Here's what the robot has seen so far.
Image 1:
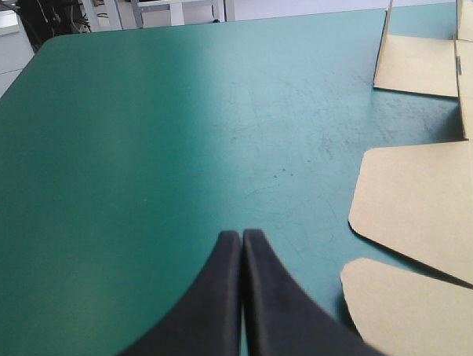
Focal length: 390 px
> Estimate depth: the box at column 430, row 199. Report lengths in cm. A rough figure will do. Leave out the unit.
36
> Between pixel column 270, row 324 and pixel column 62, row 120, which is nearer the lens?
pixel column 270, row 324
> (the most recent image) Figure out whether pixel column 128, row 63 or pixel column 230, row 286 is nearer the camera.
pixel column 230, row 286
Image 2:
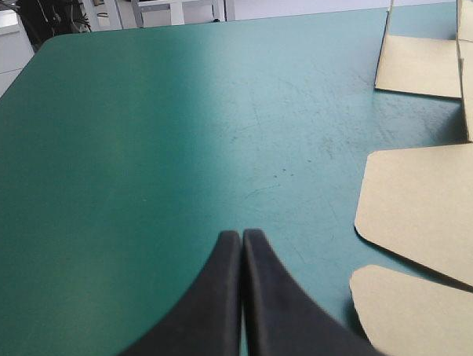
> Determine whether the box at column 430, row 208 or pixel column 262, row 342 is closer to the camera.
pixel column 262, row 342
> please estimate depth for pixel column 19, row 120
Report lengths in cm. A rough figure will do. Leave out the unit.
50
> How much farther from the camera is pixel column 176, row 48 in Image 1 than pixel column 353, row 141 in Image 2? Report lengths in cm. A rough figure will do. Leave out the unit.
21
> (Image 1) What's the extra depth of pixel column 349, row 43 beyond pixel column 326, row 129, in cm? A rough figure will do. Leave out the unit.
17
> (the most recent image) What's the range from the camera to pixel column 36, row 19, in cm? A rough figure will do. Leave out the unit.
174
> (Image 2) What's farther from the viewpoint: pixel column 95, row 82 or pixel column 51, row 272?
pixel column 95, row 82
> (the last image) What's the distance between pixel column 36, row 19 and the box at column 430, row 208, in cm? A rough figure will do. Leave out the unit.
192
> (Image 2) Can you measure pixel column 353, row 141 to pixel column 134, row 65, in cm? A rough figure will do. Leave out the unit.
36
